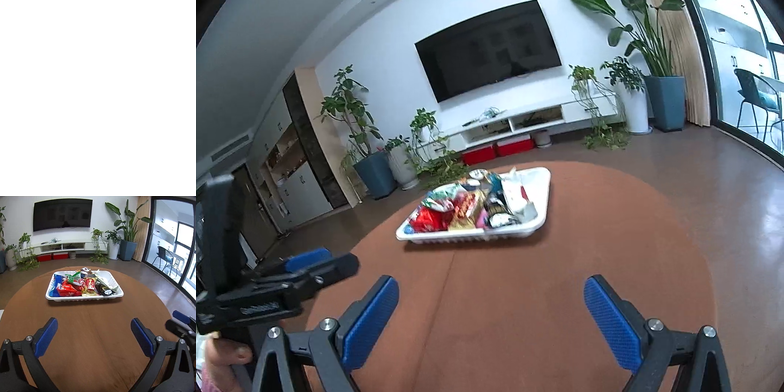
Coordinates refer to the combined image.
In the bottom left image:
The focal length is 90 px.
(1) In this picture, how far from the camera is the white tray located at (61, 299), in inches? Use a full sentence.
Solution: Seen from the camera, the white tray located at (61, 299) lies at a depth of 12.8 in.
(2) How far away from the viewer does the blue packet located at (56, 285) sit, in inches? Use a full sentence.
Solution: In this image, the depth of the blue packet located at (56, 285) is roughly 14.7 in.
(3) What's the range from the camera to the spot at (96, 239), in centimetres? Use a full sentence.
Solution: The z-distance from the camera to the spot at (96, 239) is 212.3 cm.
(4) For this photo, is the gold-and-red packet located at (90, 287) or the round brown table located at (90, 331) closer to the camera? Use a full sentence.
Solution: The gold-and-red packet located at (90, 287) and the round brown table located at (90, 331) differ in depth, and the closer of them is the round brown table.
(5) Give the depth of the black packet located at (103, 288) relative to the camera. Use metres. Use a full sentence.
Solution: The distance between the lens and the black packet located at (103, 288) is 0.382 m.
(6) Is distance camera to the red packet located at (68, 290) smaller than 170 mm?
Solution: No
